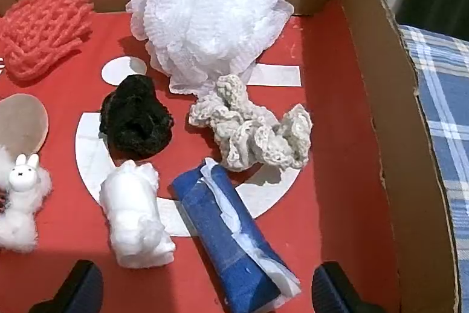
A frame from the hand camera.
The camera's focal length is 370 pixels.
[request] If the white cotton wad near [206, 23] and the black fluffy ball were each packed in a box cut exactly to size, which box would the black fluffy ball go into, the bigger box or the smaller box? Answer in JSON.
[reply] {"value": "the smaller box"}
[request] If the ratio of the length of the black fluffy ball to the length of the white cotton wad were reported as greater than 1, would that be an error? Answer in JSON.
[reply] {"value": "yes"}
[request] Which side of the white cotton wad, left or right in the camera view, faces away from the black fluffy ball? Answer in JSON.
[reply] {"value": "right"}
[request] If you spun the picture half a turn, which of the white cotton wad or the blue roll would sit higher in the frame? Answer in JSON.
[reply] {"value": "the blue roll"}
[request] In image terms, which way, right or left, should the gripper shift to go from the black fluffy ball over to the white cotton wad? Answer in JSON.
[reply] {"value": "right"}
